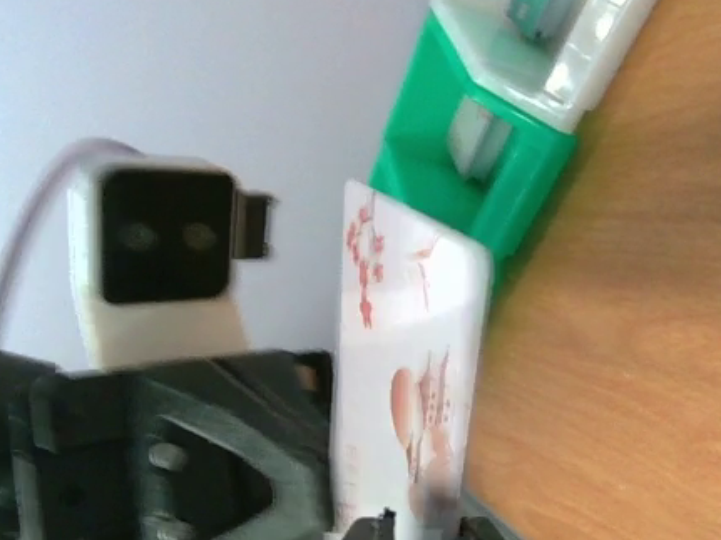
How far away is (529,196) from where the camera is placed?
42.7cm

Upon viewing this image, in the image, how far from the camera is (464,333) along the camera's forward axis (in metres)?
0.080

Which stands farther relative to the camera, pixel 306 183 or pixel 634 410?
pixel 306 183

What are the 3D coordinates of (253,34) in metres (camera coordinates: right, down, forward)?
(-0.110, -0.246, 0.718)

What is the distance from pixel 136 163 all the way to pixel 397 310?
122 mm

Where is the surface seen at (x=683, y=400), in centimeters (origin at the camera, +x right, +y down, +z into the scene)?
(15.8, 6.4, 30.6)

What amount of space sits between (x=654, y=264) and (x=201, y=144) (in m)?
0.507

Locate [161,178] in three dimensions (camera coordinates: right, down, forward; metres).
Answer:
(-0.057, -0.026, 0.199)

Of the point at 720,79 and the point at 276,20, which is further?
the point at 276,20

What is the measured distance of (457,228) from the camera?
49.1 centimetres

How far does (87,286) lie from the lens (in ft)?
0.653

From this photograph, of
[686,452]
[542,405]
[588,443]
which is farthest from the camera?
[542,405]

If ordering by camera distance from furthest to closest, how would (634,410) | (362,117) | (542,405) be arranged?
(362,117) > (542,405) > (634,410)

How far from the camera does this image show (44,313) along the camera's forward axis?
26.87 inches

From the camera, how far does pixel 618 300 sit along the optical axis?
0.366 meters

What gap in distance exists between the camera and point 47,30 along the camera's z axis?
0.667m

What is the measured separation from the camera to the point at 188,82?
70.5 centimetres

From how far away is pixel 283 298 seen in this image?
74.5 centimetres

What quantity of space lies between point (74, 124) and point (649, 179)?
0.552 metres

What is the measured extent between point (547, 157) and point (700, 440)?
0.194 m

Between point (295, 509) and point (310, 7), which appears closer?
point (295, 509)

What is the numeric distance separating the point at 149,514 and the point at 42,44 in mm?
612

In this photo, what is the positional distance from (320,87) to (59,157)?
0.897 feet
